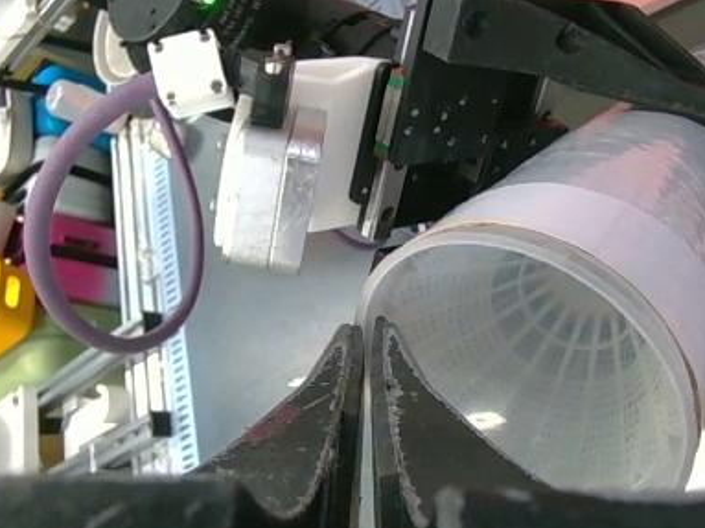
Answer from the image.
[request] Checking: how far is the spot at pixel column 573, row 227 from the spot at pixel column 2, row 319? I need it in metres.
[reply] Approx. 1.953 metres
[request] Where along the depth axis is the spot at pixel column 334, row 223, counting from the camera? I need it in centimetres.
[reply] Approx. 24.9 centimetres
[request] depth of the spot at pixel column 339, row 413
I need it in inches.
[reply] Approx. 3.9 inches
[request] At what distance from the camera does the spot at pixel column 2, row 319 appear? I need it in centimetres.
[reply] Approx. 184.9 centimetres
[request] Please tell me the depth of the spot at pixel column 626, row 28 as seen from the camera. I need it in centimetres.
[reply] Approx. 25.0 centimetres
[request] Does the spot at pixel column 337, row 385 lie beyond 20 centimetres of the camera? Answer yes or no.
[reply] No
